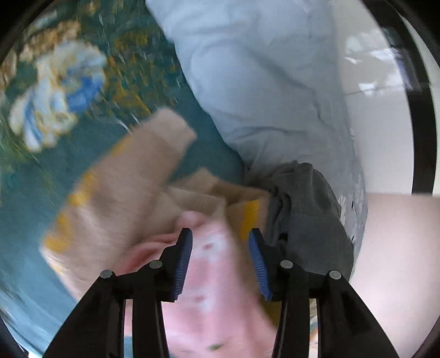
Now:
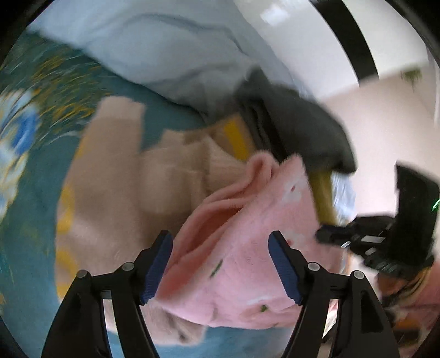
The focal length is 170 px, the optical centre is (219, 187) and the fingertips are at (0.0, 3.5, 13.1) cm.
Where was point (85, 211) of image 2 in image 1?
[95, 205]
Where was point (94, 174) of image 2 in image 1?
[118, 180]
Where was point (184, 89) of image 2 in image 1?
[240, 140]
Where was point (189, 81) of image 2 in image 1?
[249, 133]
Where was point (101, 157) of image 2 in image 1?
[131, 168]
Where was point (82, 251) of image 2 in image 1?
[79, 230]
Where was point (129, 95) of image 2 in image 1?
[189, 116]
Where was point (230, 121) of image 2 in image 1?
[256, 199]
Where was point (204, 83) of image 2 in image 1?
[260, 144]
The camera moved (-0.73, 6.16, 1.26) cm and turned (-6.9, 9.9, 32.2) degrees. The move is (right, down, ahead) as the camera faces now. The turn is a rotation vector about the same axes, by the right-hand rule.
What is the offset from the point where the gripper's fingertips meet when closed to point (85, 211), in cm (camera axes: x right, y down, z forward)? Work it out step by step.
Match in image 1: (95, 205)
Lens distortion: too large to triangulate
Depth ≈ 13.1 cm
Right of the camera ≈ -13.6 cm
Down from the camera ≈ 2.4 cm
Offset = (right, down, depth) - fingertips = (-13.6, 2.4, 13.1) - (0.0, 3.5, 13.1) = (-13.6, -1.1, 0.0) cm
Between the fingers? no
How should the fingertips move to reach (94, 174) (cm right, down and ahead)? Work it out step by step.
Match in image 1: (118, 180)
Lens distortion: too large to triangulate
Depth ≈ 14.9 cm
Right of the camera ≈ -13.7 cm
Down from the camera ≈ -1.5 cm
Offset = (right, down, depth) - fingertips = (-13.7, -1.5, 14.9) - (0.0, 3.5, 13.1) = (-13.7, -5.0, 1.8) cm
Between the fingers? no
